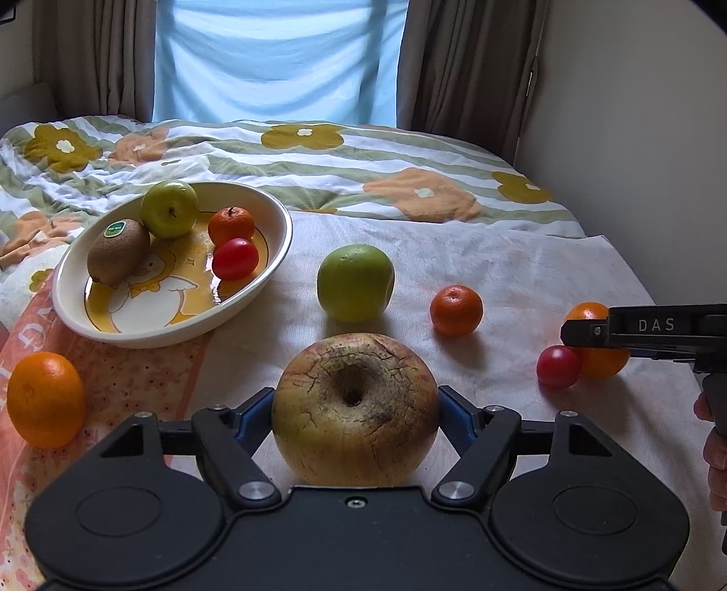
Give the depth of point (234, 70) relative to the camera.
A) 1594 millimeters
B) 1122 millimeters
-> B
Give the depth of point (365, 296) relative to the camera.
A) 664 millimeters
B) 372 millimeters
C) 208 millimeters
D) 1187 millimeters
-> C
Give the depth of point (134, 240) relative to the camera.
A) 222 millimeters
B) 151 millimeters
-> A
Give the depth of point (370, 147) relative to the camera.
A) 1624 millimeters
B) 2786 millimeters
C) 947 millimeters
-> C
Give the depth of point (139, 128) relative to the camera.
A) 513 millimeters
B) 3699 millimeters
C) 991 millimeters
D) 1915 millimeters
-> C
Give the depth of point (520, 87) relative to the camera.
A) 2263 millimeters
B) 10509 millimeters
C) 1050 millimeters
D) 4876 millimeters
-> C
